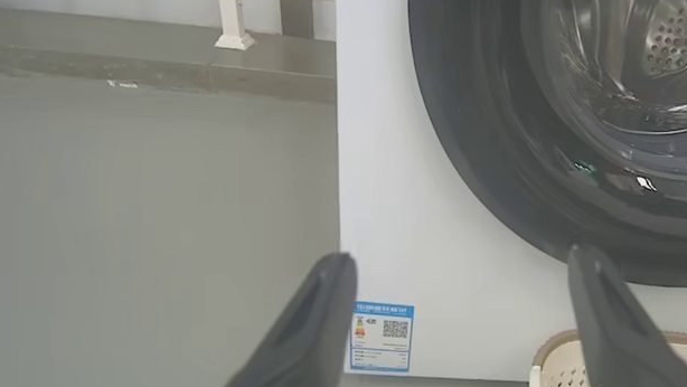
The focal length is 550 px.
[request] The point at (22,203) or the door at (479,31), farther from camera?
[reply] the point at (22,203)
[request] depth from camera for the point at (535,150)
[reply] 41.9 centimeters
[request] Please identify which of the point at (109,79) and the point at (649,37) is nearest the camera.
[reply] the point at (649,37)
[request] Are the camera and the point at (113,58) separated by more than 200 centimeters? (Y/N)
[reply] N
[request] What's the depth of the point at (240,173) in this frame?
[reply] 100.5 centimeters
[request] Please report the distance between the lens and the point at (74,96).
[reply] 124.8 centimeters
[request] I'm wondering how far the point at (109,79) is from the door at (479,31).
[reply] 111.9 centimeters
